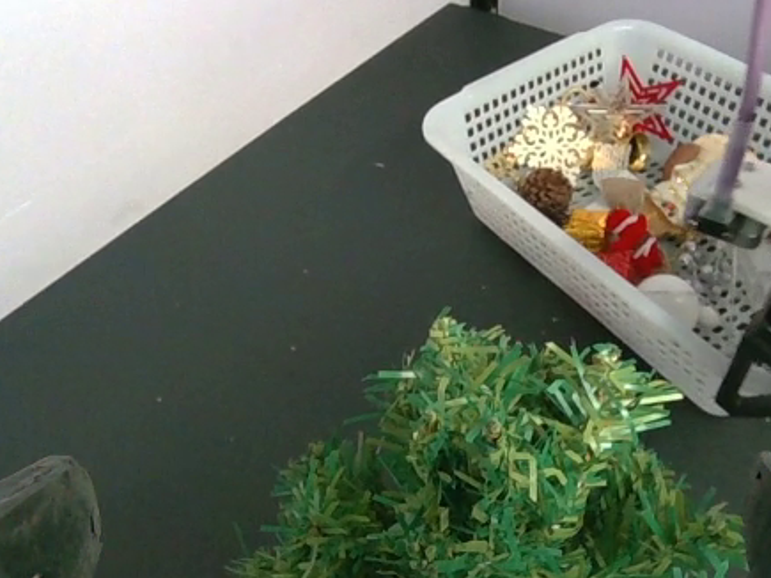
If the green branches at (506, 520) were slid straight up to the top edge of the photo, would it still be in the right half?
Yes.
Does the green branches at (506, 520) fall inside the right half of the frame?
Yes.
